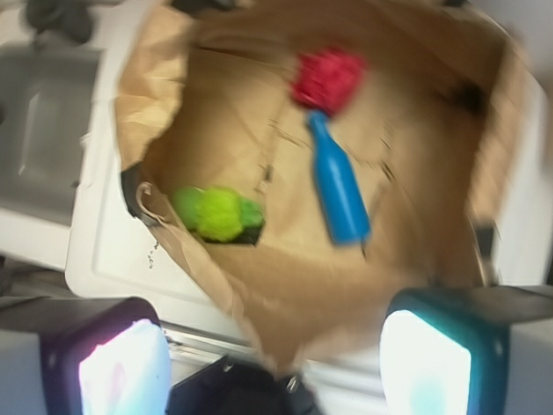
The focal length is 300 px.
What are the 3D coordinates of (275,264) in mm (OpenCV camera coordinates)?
(-1, 47, 253)

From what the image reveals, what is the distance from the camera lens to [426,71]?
25.6 cm

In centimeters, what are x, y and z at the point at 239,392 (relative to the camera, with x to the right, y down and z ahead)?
(-3.2, 16.3, 25.7)

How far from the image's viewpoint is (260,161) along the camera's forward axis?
26.9 centimetres

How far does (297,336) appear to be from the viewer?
15.4 centimetres

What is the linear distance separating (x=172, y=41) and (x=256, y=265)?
6.51 inches

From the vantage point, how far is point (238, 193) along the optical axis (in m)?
0.257

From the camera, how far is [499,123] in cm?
15.3

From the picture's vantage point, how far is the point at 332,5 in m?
0.226

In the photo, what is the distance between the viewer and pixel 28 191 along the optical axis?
11.89 inches

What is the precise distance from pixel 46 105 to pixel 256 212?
263mm

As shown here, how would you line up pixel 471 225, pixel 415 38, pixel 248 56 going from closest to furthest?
pixel 471 225, pixel 415 38, pixel 248 56

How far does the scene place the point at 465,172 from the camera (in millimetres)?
255

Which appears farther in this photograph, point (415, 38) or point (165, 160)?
point (165, 160)

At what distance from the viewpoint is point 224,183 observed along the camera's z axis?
0.270 meters

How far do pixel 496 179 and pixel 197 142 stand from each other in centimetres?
22.4

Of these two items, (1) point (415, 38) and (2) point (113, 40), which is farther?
(2) point (113, 40)

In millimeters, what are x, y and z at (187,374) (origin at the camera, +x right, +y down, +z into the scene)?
(-85, 161, 280)

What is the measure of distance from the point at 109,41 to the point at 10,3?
0.519 feet

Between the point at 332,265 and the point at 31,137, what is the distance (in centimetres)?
34.3

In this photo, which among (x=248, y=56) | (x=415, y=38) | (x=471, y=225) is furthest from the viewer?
(x=248, y=56)

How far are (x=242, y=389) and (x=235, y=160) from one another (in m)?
0.204
